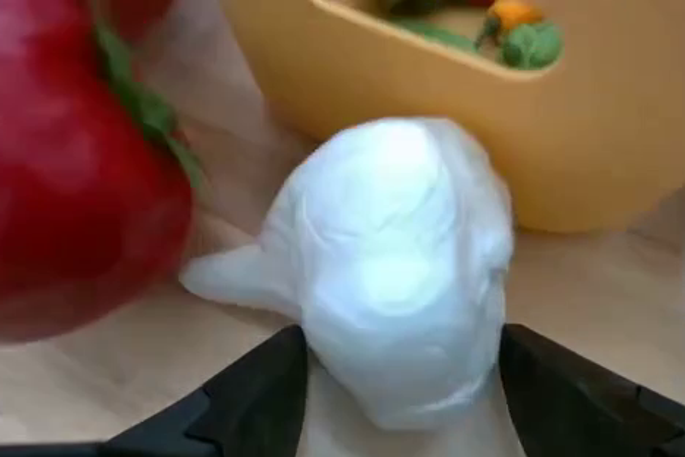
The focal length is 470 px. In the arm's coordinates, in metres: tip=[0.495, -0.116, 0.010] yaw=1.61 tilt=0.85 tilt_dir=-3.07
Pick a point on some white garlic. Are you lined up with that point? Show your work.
White garlic: at (391, 264)
Spot straight below the gripper: (408, 348)
Offset right in the image ≈ -0.005 m
Offset up in the image ≈ 0.004 m
Image right, in the arm's axes = (cos(yaw), sin(yaw)) = (cos(1.61), sin(1.61)) = (-0.039, 0.999)
Image up, in the arm's axes = (-sin(yaw), cos(yaw)) = (-0.999, -0.039)
Move = offset right × image right + offset up × image up = -0.005 × (-0.039, 0.999) + 0.004 × (-0.999, -0.039) = (-0.004, -0.005) m
New position = tip + move = (0.495, -0.116) + (-0.004, -0.005) = (0.491, -0.121) m
Distance to move = √((-0.004)² + (-0.005)²) = 0.006 m
Lined up (within 0.02 m)? 0.006 < 0.02, so yes
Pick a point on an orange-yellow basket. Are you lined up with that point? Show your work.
Orange-yellow basket: at (647, 119)
Spot straight below the gripper: (408, 348)
Offset right in the image ≈ 0.037 m
Offset up in the image ≈ 0.023 m
Image right, in the arm's axes = (cos(yaw), sin(yaw)) = (cos(1.61), sin(1.61)) = (-0.039, 0.999)
Image up, in the arm's axes = (-sin(yaw), cos(yaw)) = (-0.999, -0.039)
Move = offset right × image right + offset up × image up = 0.037 × (-0.039, 0.999) + 0.023 × (-0.999, -0.039) = (-0.024, 0.036) m
New position = tip + move = (0.495, -0.116) + (-0.024, 0.036) = (0.471, -0.080) m
Distance to move = √((-0.024)² + 0.036²) = 0.043 m
Lined up (within 0.02 m)? 0.043 ≥ 0.02, so no
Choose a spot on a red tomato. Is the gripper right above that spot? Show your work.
Red tomato: at (18, 175)
Spot straight below the gripper: (408, 348)
Offset right in the image ≈ -0.055 m
Offset up in the image ≈ 0.005 m
Image right, in the arm's axes = (cos(yaw), sin(yaw)) = (cos(1.61), sin(1.61)) = (-0.039, 0.999)
Image up, in the arm's axes = (-sin(yaw), cos(yaw)) = (-0.999, -0.039)
Move = offset right × image right + offset up × image up = -0.055 × (-0.039, 0.999) + 0.005 × (-0.999, -0.039) = (-0.003, -0.055) m
New position = tip + move = (0.495, -0.116) + (-0.003, -0.055) = (0.492, -0.171) m
Distance to move = √((-0.003)² + (-0.055)²) = 0.055 m
Lined up (within 0.02 m)? 0.055 ≥ 0.02, so no
